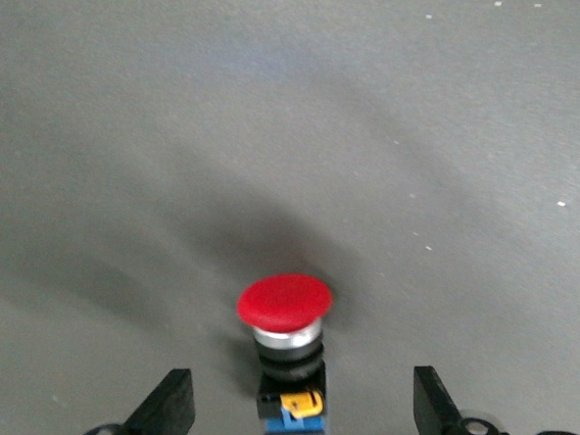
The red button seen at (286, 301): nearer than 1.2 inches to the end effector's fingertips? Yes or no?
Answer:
no
